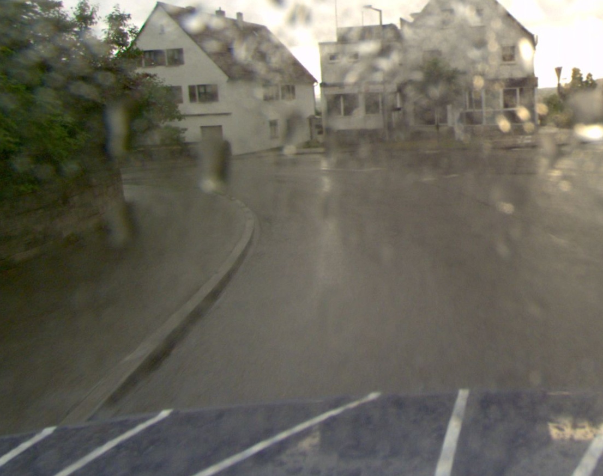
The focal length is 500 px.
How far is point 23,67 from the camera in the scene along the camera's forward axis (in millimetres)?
8974

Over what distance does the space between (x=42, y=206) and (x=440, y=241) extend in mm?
5978

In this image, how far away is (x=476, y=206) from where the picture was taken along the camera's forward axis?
9418mm

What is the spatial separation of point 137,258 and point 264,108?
117 feet

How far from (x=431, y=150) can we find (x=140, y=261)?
18.2 metres

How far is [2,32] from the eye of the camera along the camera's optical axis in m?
8.61

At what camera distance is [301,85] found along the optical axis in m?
47.4

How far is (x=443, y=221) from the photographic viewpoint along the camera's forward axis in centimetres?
846

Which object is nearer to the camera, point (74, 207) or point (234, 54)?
point (74, 207)

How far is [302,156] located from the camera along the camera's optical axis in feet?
98.6

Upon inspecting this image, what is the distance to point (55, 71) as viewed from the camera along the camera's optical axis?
11.7m

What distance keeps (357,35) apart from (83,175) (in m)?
26.9

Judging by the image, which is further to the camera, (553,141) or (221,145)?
(221,145)

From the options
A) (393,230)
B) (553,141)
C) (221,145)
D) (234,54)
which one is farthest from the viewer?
(234,54)

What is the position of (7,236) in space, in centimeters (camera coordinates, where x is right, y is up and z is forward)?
(-359, 13, 824)

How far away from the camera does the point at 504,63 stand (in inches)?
1171

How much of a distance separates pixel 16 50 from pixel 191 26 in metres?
33.7

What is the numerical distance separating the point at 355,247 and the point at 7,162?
4502 mm

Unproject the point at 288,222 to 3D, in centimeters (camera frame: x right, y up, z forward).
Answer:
(-14, 33, 1085)

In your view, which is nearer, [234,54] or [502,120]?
[502,120]

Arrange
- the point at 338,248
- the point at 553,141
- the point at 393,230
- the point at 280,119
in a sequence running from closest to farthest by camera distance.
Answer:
the point at 338,248
the point at 393,230
the point at 553,141
the point at 280,119

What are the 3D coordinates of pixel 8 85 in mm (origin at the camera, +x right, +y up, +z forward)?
(-3914, 2243, 8455)

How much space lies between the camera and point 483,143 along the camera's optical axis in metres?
23.5
